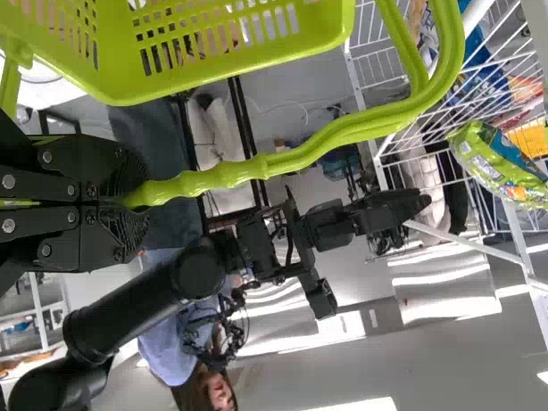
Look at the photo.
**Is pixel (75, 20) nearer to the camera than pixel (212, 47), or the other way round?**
The nearer one is pixel (75, 20).

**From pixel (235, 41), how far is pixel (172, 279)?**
Approximately 11.8 inches.

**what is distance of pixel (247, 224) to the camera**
Approximately 19.4 inches.

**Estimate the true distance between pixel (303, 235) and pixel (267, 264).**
About 2.6 inches, straight-line.

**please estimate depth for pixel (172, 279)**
The depth is 18.1 inches.

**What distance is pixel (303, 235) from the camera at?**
Estimated at 18.9 inches.

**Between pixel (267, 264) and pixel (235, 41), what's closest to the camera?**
It looks like pixel (235, 41) is nearer.

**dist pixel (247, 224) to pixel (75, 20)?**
It comes to 11.9 inches.

